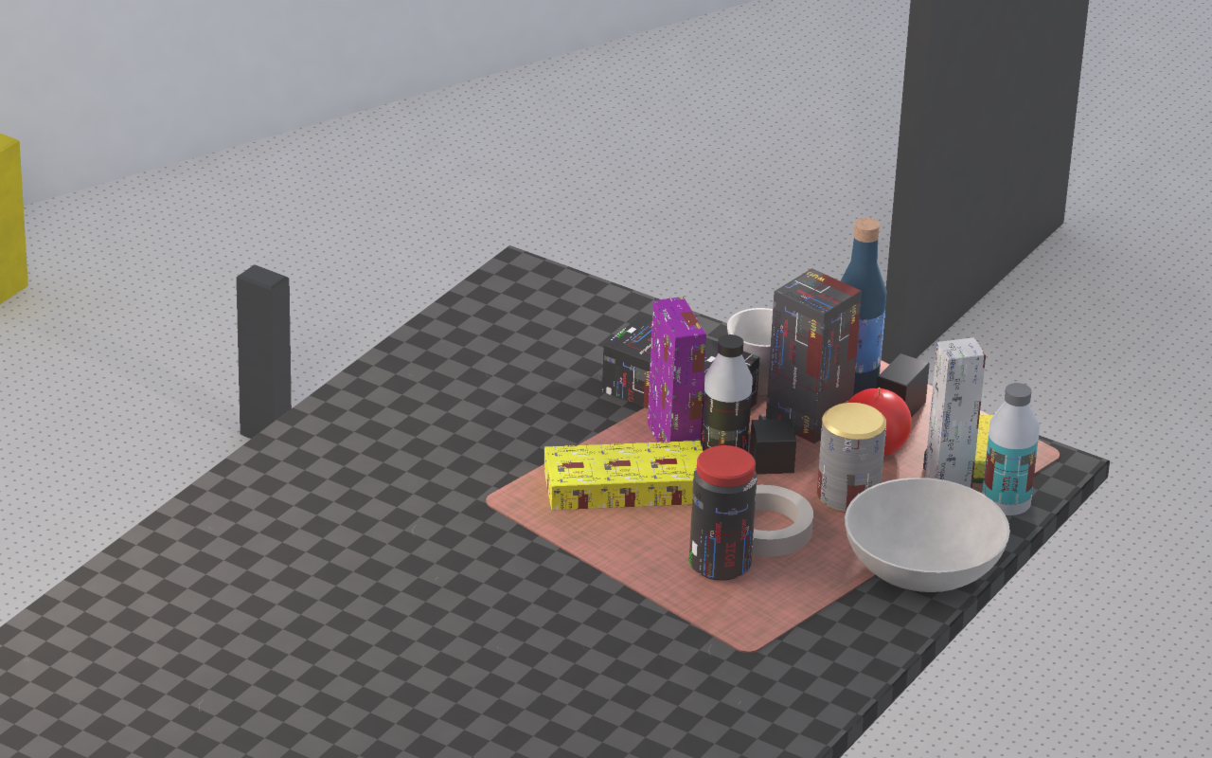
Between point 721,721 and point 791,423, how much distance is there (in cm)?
52.0

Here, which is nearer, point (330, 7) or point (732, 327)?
point (732, 327)

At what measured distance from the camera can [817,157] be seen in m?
6.79

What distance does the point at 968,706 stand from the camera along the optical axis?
214.08 inches

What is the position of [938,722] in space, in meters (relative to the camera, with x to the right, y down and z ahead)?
(0.482, 0.497, 5.403)

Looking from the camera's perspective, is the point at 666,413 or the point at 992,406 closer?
the point at 666,413

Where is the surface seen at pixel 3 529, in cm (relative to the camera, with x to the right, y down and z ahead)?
(-92.6, 23.1, 573.3)

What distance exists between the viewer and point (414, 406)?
14.750 ft

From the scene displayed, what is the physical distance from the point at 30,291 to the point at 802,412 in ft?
7.35

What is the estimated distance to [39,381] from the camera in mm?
6085

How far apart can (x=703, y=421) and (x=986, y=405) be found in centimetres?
180.6

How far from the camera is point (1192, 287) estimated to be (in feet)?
21.17

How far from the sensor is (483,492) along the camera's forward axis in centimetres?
434.8

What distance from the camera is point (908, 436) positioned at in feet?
14.52

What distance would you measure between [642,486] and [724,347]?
7.37 inches

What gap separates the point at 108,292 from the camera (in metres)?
6.32

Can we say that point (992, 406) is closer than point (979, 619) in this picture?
No

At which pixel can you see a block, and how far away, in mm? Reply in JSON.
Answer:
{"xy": [906, 381], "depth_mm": 4466}
